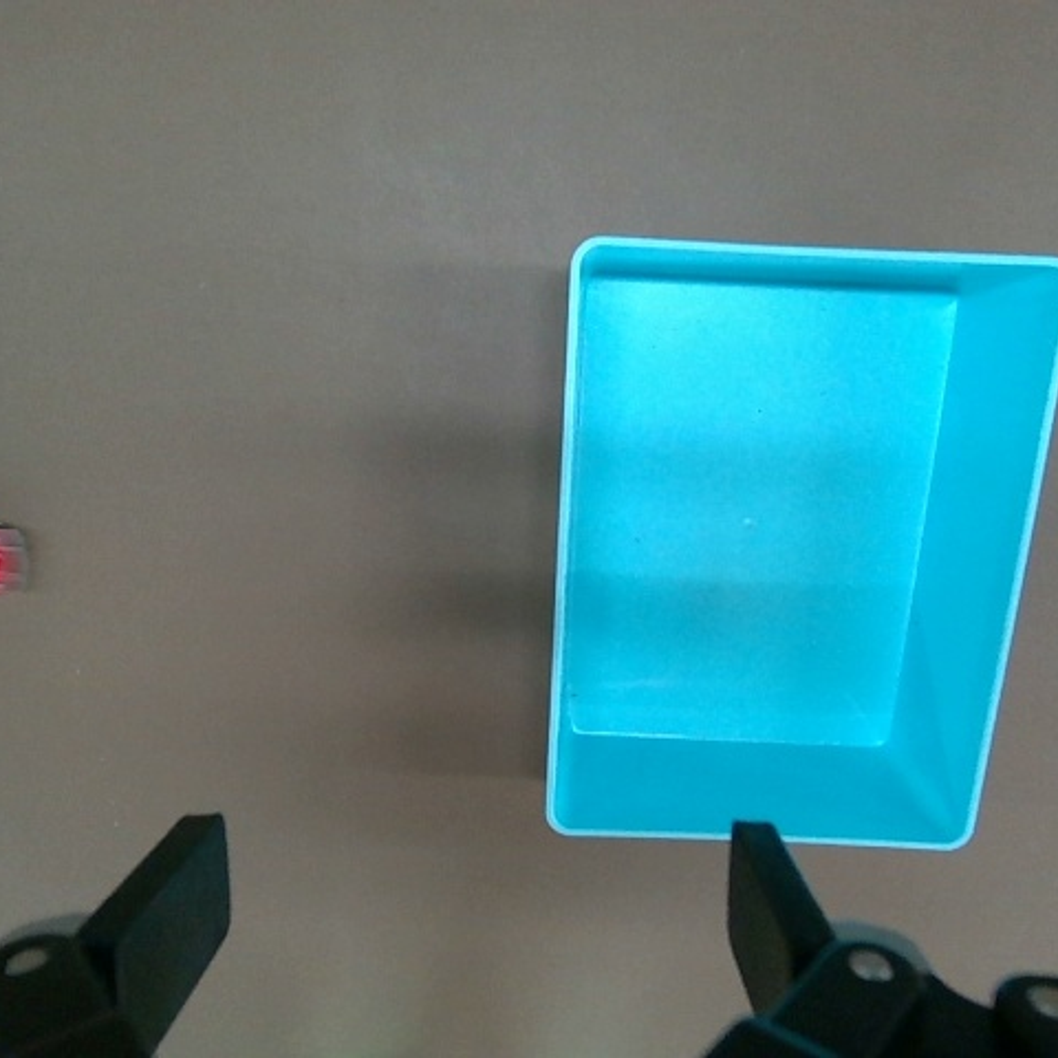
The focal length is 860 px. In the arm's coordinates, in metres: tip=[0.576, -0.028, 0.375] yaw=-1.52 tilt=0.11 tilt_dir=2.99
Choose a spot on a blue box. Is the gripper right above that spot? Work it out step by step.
Blue box: at (805, 439)
Where the gripper would land: (533, 493)
Offset right in the picture ≈ 0.166 m
Offset up in the picture ≈ 0.034 m
Picture right, in the arm's axes = (cos(yaw), sin(yaw)) = (cos(-1.52), sin(-1.52)) = (0.051, -0.999)
Picture up, in the arm's axes = (-sin(yaw), cos(yaw)) = (0.999, 0.051)
Move = offset right × picture right + offset up × picture up = 0.166 × (0.051, -0.999) + 0.034 × (0.999, 0.051) = (0.042, -0.164) m
New position = tip + move = (0.576, -0.028) + (0.042, -0.164) = (0.618, -0.192) m
Distance to move = √(0.042² + (-0.164)²) = 0.169 m
Lined up (within 0.02 m)? 0.169 ≥ 0.02, so no
